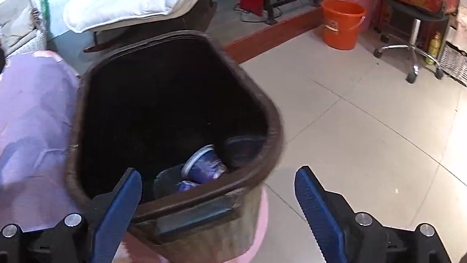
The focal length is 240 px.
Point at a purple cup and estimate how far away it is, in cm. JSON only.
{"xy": [204, 166], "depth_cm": 47.2}
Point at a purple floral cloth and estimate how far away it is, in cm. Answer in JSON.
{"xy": [21, 121], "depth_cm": 19.8}
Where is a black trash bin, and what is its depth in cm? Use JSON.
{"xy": [166, 96], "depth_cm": 44.0}
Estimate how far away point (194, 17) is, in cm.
139.4
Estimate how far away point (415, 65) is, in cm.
106.0
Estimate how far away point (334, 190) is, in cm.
74.7
